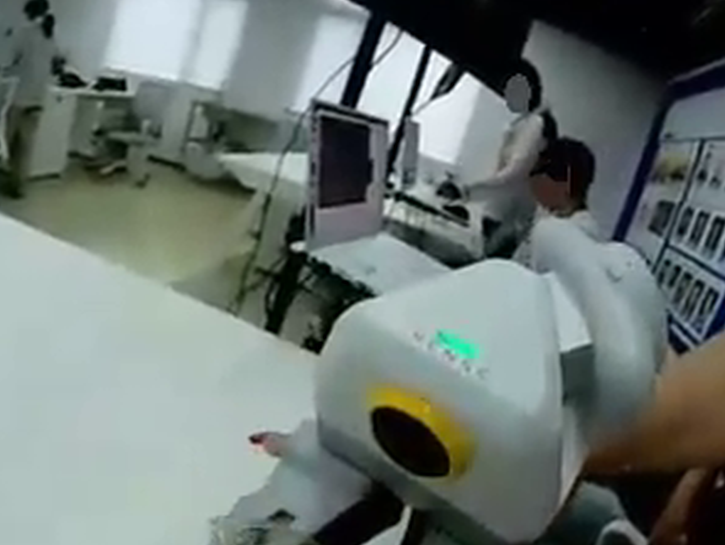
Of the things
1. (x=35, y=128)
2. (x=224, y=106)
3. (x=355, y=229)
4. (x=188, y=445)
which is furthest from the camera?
(x=224, y=106)

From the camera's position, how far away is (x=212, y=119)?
4666 mm

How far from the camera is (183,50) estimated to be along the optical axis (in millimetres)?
4629

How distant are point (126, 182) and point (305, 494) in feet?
14.895

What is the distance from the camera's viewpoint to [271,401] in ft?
1.983

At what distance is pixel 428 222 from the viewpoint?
1760 mm

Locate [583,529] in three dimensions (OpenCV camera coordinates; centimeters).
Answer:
(51.6, 53.1, 97.8)

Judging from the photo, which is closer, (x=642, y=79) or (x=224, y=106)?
(x=642, y=79)

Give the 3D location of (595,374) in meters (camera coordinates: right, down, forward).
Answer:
(0.056, 0.022, 0.114)

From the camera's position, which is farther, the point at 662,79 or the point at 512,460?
the point at 662,79

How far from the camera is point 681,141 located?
10.430 ft

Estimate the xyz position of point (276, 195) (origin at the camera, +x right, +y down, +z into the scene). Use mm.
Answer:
(-350, -327, 2145)

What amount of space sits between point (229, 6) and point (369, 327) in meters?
5.271

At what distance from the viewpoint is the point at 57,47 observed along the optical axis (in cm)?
287.7

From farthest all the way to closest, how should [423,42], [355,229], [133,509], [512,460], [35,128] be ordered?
[35,128]
[355,229]
[423,42]
[133,509]
[512,460]

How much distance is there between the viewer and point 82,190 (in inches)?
142.21

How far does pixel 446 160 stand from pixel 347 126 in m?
3.717

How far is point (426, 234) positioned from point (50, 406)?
143.1 cm

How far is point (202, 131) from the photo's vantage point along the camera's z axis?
15.249 feet

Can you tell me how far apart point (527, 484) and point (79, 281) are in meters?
0.772

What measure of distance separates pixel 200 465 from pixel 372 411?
0.410 metres

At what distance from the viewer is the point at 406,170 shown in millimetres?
1878

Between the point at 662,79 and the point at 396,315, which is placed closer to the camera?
the point at 396,315
